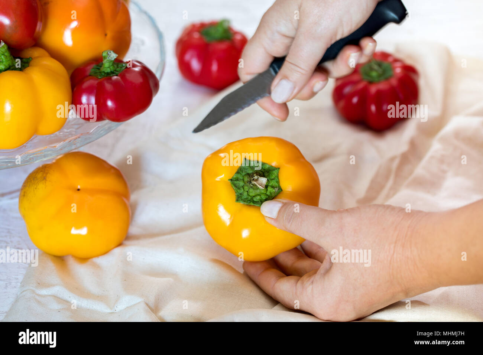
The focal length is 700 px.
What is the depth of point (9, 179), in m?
0.63
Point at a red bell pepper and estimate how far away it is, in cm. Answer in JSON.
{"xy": [113, 88], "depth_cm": 51.5}
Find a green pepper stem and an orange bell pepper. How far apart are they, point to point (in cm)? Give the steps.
Green pepper stem: at (255, 183), depth ≈ 50.5 cm
Orange bell pepper: at (252, 189), depth ≈ 50.6 cm
Offset across the image ≈ 0.5 cm
Depth offset = 50.6 − 50.5 = 0.1 cm
Straight-line distance = √(offset across the image² + depth offset²) = √(0.5² + 0.1²) = 0.5 cm
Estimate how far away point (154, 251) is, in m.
0.55
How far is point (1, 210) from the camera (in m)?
0.60
